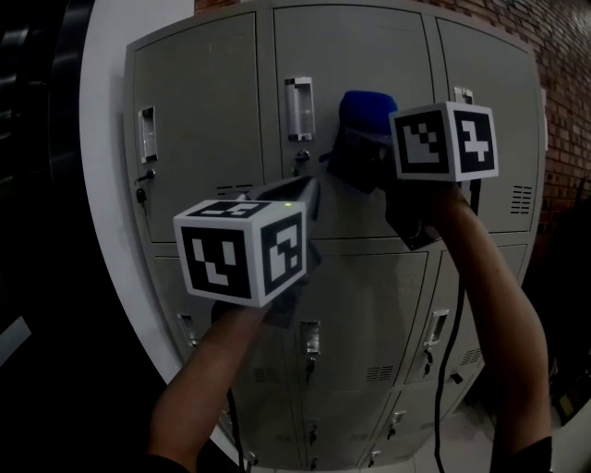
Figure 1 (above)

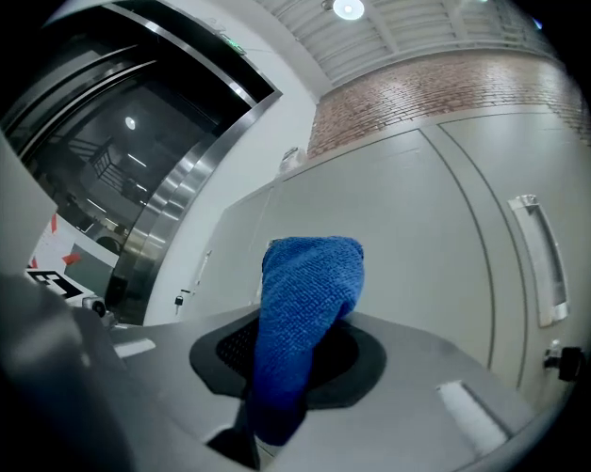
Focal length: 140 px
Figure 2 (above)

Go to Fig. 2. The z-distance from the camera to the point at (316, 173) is 0.236 m.
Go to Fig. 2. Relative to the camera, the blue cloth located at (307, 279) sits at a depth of 0.057 m.
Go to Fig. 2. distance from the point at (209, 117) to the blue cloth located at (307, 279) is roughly 1.192 m
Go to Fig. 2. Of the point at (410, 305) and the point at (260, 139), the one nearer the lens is the point at (410, 305).
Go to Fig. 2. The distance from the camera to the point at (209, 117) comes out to 0.695 m.
